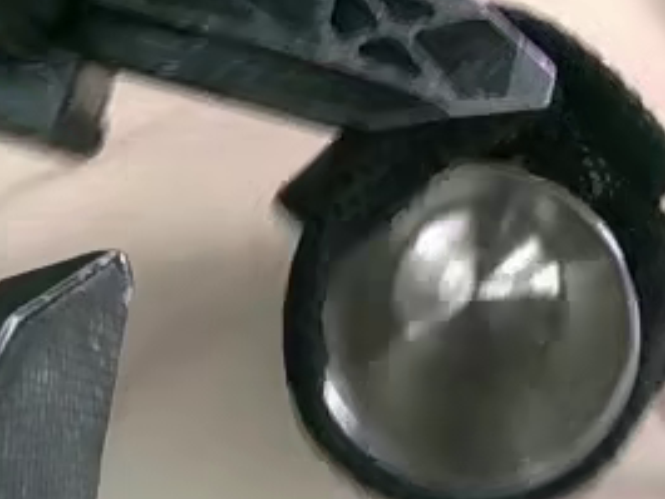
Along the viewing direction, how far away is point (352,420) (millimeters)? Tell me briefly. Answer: The camera is 163 millimeters from point (352,420).
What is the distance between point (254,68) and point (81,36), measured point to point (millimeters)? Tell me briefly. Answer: Roughly 27 millimeters in a straight line.
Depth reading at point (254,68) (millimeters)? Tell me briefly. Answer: Somewhere near 145 millimeters.
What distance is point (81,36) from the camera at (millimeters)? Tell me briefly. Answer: Its depth is about 148 millimeters.
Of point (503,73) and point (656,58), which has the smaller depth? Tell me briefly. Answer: Point (503,73) is the nearer one.
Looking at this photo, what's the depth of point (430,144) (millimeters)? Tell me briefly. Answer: It's roughly 151 millimeters from the lens.
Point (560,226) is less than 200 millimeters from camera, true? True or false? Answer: true
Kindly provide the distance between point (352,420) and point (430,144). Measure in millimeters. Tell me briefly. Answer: Estimated: 47 millimeters.
